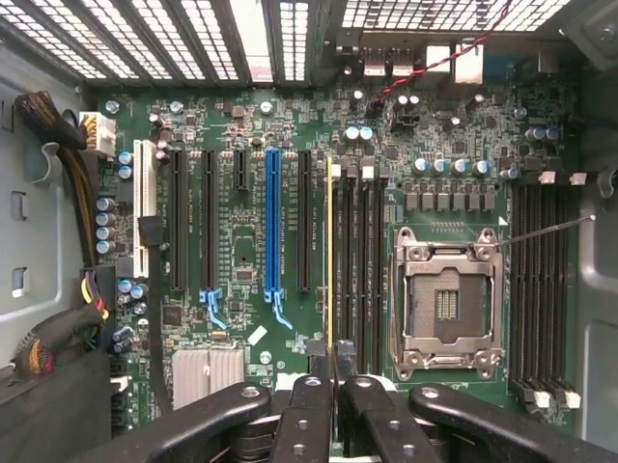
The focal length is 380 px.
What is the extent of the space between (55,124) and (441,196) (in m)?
0.22

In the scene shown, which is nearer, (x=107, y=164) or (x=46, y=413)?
(x=46, y=413)

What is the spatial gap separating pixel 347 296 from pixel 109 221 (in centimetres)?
16.2

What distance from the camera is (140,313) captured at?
249 mm

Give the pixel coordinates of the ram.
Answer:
(330, 251)

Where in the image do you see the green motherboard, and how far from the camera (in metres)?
[242,126], 0.251 metres

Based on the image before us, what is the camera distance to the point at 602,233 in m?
0.25

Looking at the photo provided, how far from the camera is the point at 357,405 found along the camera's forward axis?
97 mm

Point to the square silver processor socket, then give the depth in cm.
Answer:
[446, 304], 25.4 cm

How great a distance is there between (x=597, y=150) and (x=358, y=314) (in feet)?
0.62

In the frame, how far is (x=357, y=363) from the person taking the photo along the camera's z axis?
25.2 centimetres

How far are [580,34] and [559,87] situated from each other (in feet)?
0.20

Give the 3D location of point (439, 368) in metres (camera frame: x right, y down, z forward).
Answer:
(0.090, 0.090, 0.257)

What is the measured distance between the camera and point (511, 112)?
0.842ft

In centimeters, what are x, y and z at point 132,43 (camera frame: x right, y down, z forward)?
(-8.9, -9.8, 19.1)

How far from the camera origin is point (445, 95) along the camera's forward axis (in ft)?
0.81

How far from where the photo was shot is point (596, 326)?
246 mm

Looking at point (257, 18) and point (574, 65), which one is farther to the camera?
point (574, 65)

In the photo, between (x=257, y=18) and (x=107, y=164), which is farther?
(x=107, y=164)

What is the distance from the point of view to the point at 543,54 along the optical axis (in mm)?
231
